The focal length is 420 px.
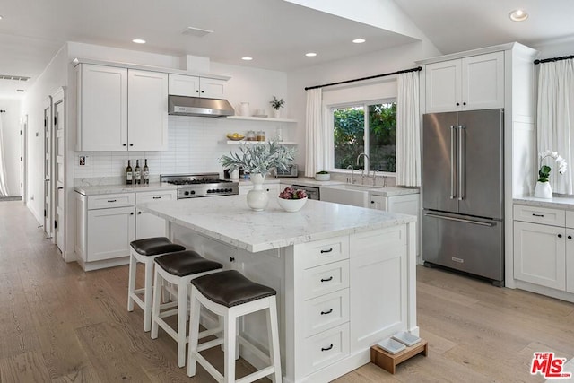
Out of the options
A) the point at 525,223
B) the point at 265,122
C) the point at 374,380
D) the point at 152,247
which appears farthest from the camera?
the point at 265,122

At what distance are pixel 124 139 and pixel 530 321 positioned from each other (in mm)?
4547

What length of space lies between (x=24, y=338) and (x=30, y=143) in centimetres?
720

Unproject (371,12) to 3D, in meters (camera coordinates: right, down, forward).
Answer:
(0.88, -1.86, 4.40)

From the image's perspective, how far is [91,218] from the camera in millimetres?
4707

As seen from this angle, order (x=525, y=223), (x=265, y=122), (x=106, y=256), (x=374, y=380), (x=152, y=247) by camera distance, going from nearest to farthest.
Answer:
(x=374, y=380) < (x=152, y=247) < (x=525, y=223) < (x=106, y=256) < (x=265, y=122)

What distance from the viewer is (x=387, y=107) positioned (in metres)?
5.55

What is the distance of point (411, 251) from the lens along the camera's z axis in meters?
2.93

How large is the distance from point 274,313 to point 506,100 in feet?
10.7

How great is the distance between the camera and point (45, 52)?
5.58 metres

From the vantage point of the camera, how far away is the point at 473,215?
4402 mm

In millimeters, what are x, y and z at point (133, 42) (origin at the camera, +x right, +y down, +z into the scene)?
(-1826, -1767, 5027)

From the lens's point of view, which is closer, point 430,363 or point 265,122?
point 430,363

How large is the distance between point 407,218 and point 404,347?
0.83m

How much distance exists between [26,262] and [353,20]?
474 cm

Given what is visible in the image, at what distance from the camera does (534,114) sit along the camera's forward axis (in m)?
4.43

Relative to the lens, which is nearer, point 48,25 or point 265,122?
point 48,25

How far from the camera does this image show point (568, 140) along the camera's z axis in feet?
13.7

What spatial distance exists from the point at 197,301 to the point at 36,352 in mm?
1331

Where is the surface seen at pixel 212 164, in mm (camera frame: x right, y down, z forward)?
(-1095, -393, 6191)

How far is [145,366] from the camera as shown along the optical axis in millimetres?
2672

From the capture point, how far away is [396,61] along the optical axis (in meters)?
5.22

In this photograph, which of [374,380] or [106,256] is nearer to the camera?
[374,380]
